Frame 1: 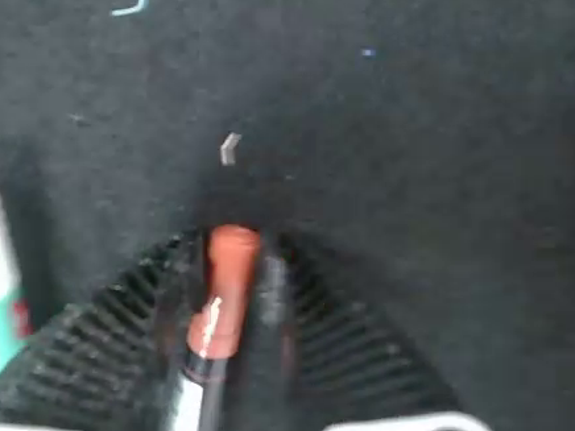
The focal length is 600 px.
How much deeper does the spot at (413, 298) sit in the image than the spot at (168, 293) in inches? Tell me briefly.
0.8 inches farther.
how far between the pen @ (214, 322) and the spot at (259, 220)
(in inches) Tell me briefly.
Best guess: 0.9 inches.
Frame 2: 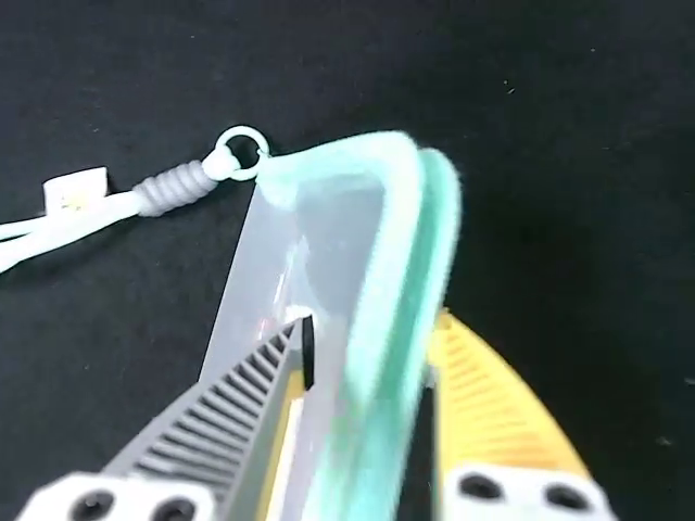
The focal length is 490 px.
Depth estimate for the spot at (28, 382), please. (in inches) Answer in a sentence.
That's 9.3 inches.
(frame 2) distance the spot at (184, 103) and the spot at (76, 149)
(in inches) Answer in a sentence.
That's roughly 2.2 inches.
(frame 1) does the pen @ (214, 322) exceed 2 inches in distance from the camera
yes
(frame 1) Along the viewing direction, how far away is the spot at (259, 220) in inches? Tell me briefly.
Maybe 4.9 inches.
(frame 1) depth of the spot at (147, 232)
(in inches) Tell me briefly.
Estimated at 4.9 inches.
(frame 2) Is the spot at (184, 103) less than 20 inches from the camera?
yes
